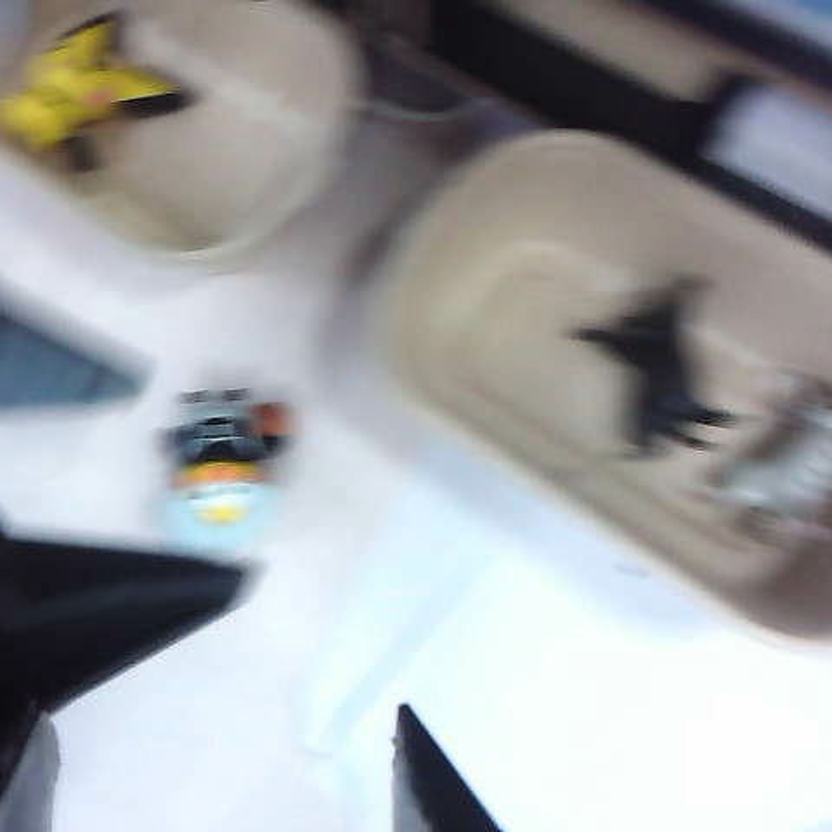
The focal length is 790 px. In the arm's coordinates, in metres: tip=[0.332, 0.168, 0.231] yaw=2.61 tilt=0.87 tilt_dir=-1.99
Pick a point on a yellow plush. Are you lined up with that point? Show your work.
Yellow plush: at (75, 96)
Going straight down, the gripper lands at: (355, 687)
Offset right in the picture: about -0.120 m
Offset up in the picture: about 0.244 m
Picture right, in the arm's axes = (cos(yaw), sin(yaw)) = (cos(2.61), sin(2.61)) = (-0.862, 0.507)
Picture up, in the arm's axes = (-sin(yaw), cos(yaw)) = (-0.507, -0.862)
Move = offset right * picture right + offset up * picture up = -0.120 * (-0.862, 0.507) + 0.244 * (-0.507, -0.862) = (-0.020, -0.271) m
Goal = tip + move = (0.332, 0.168) + (-0.020, -0.271) = (0.312, -0.103) m
Distance to move = sqrt((-0.020)^2 + (-0.271)^2) = 0.272 m
Lined up (within 0.02 m)? 0.272 >= 0.02, so no
